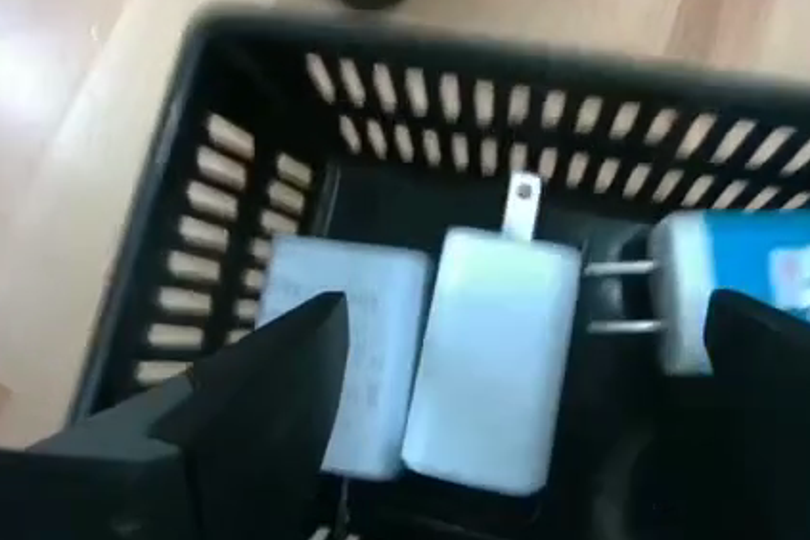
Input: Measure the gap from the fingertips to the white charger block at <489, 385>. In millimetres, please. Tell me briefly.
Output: The white charger block at <489, 385> is located 16 millimetres from the end effector's fingertips.
